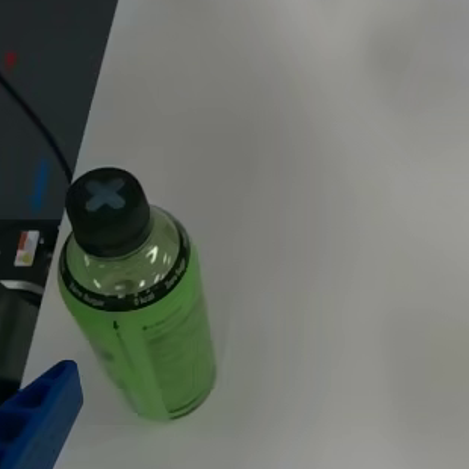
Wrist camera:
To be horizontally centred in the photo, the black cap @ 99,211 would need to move right.
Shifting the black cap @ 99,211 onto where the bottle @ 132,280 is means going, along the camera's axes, 0.01 m right, 0.03 m down and 0.02 m forward.
